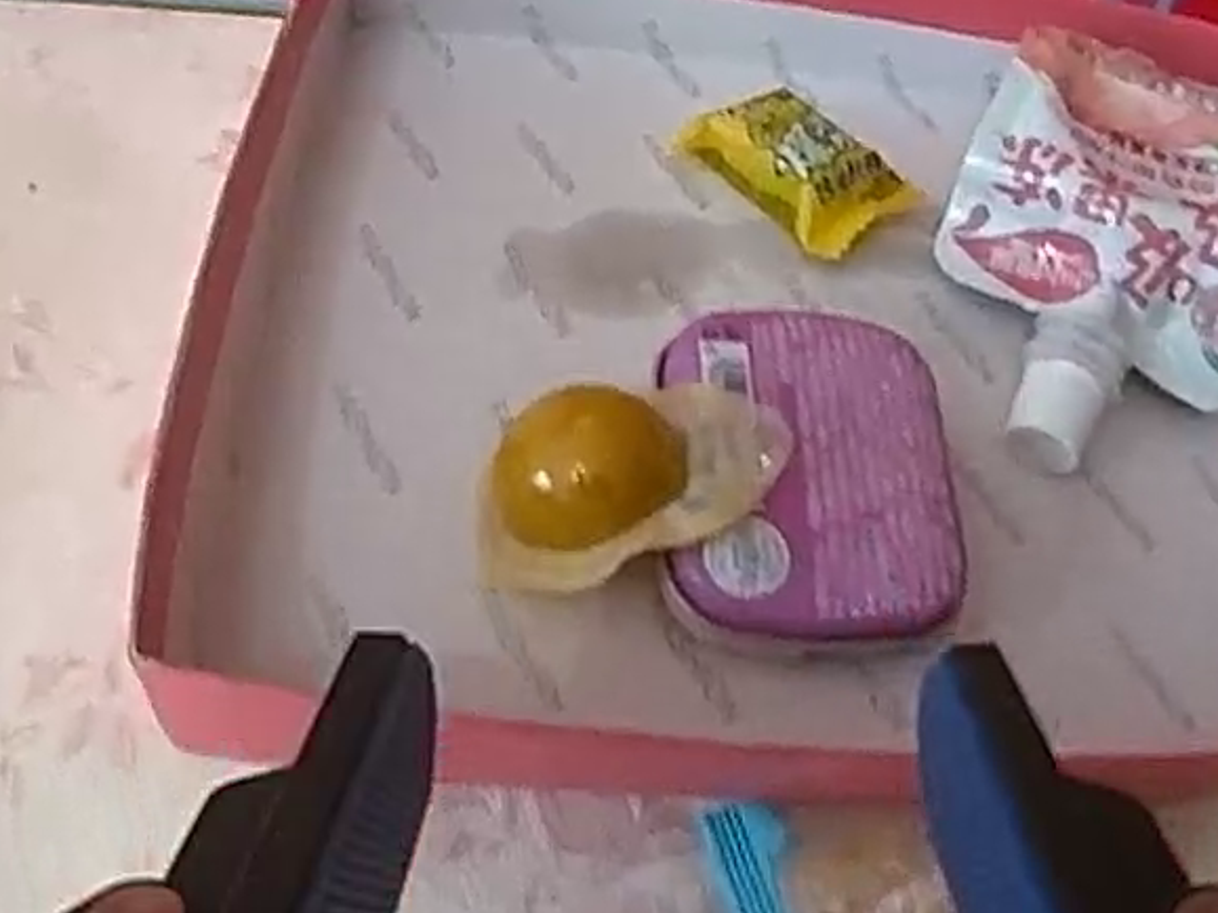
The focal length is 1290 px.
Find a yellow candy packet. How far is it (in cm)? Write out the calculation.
Location: (796, 167)
Edge pixels: (723, 108), (876, 233)
Size in pixels = sqrt((876 - 723)**2 + (233 - 108)**2) = 198 px
True size ~ 3.8 cm
Depth = focal length * true size / size in pixels = 1290 * 3.8 / 198 = 24.8 cm
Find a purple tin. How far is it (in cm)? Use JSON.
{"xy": [810, 482], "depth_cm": 19.5}
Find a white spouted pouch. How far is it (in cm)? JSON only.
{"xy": [1111, 219], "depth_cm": 23.0}
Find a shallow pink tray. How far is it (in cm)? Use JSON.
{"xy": [217, 377], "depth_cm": 18.8}
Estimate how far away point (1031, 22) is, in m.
0.276
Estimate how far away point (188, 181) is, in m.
0.238
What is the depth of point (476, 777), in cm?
17.1
